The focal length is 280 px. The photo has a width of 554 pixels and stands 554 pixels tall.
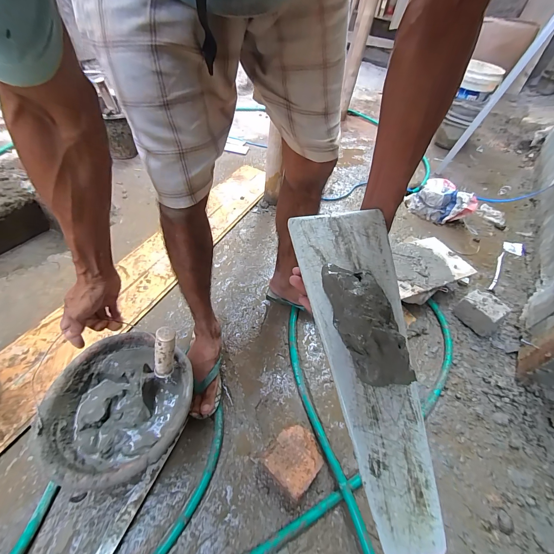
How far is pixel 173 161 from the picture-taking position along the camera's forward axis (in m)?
0.41

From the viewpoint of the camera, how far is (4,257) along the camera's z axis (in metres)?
1.30

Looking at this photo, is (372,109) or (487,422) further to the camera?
(372,109)

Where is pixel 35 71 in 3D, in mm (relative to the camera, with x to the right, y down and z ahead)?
(-185, -157, 211)

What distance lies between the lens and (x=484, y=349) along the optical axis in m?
0.82

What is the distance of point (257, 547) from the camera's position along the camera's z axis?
1.603ft

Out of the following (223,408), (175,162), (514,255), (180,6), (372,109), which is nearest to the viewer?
(180,6)

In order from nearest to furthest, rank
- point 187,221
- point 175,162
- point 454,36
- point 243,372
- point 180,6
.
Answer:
point 454,36 → point 180,6 → point 175,162 → point 187,221 → point 243,372

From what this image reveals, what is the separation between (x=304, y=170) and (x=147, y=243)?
0.70 metres

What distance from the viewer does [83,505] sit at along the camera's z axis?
511 mm

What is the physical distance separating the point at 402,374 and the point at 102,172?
0.40m

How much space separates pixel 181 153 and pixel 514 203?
1.73 metres

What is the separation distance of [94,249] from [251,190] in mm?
944

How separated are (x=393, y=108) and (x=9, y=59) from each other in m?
0.34

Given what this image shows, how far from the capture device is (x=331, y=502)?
0.54 meters

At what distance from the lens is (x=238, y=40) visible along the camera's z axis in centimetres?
39.3

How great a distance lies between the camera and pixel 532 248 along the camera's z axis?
114.2cm

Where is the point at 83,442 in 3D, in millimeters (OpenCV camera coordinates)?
(-338, 288, 482)

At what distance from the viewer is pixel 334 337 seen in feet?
0.83

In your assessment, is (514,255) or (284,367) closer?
(284,367)

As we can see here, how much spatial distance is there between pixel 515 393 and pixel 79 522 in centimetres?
99.2

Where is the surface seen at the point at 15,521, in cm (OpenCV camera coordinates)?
(-46.1, 43.1, 48.8)
